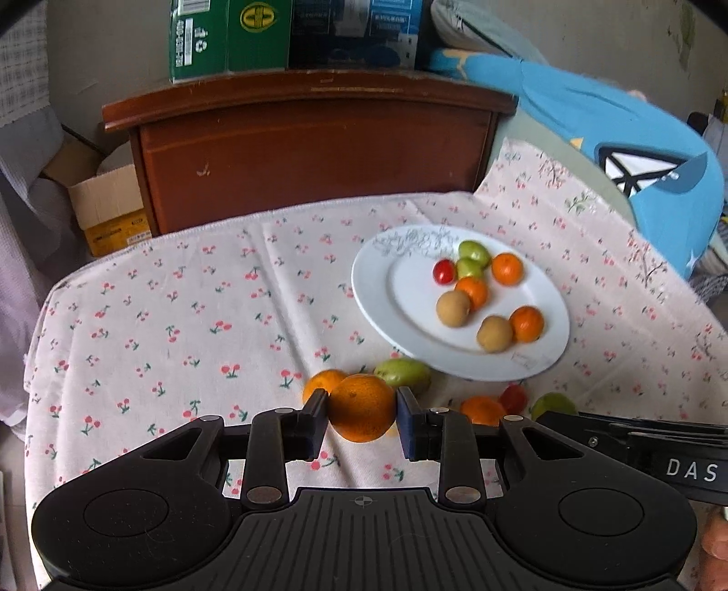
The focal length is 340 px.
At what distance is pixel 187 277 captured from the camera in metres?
0.29

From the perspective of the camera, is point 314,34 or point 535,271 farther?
point 314,34

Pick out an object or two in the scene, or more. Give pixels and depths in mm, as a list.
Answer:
- plate (378, 291): 282 mm
- cloth (182, 318): 255 mm

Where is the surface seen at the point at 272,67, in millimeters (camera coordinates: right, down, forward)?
(-86, -230, 248)

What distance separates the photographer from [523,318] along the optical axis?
24.9 cm

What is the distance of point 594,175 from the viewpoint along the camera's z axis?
0.30m

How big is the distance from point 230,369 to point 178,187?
8.44 inches

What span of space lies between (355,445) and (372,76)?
33.7 centimetres

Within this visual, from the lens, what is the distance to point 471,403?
0.20 m

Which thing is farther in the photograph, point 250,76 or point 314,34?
point 314,34

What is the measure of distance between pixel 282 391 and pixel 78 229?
452 millimetres

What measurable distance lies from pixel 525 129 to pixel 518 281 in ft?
0.79

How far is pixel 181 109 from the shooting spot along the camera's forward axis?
237mm

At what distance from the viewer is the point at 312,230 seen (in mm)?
356

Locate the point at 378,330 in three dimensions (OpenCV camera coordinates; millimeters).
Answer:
(10, 12, 245)

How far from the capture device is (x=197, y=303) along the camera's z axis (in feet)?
0.88

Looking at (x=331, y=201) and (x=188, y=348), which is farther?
(x=331, y=201)

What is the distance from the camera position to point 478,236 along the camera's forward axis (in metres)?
0.36
